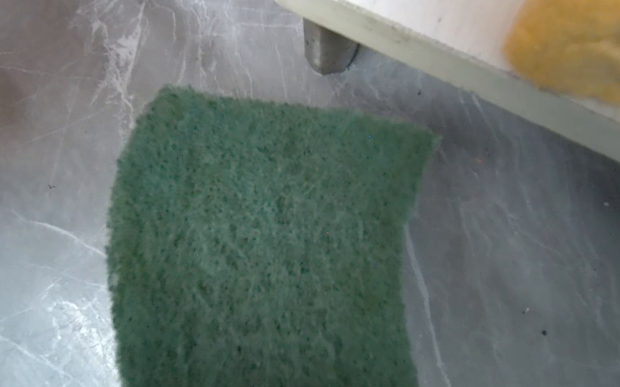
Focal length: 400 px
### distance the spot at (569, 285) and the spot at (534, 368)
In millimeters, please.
34 millimeters

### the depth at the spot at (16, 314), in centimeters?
16.3 centimeters

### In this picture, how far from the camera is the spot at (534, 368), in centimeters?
16.1 centimeters

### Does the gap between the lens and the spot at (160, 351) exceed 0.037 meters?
yes

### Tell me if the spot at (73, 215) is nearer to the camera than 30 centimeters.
yes

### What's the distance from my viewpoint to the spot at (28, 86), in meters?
0.178 meters

